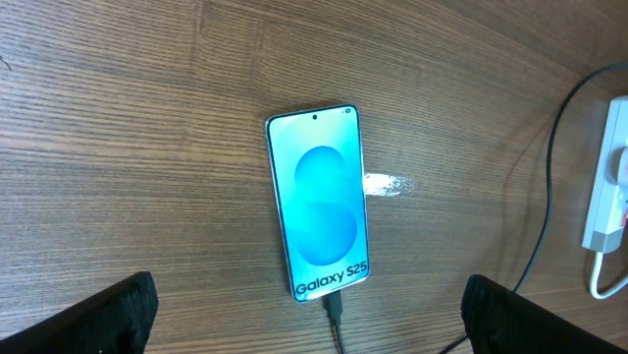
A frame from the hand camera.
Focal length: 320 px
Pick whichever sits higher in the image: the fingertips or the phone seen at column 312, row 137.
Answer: the phone seen at column 312, row 137
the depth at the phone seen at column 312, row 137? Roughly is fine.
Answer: 22 cm
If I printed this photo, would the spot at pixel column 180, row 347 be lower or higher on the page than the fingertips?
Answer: lower
